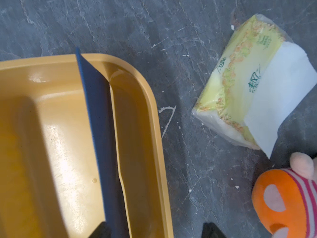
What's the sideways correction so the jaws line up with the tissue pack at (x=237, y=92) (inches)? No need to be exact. Best guess: 3 inches to the right.
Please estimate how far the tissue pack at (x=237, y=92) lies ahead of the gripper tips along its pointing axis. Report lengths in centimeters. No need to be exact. Approximately 12 centimeters.
